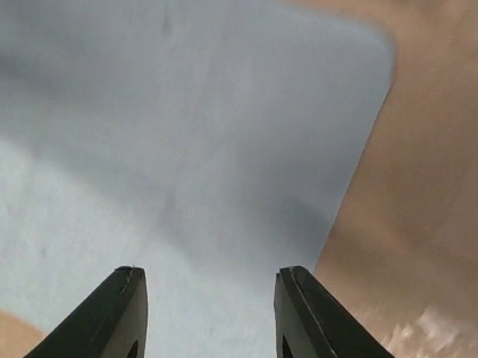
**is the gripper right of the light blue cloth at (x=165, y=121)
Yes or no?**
Yes

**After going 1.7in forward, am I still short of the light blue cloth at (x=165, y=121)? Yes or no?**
Yes

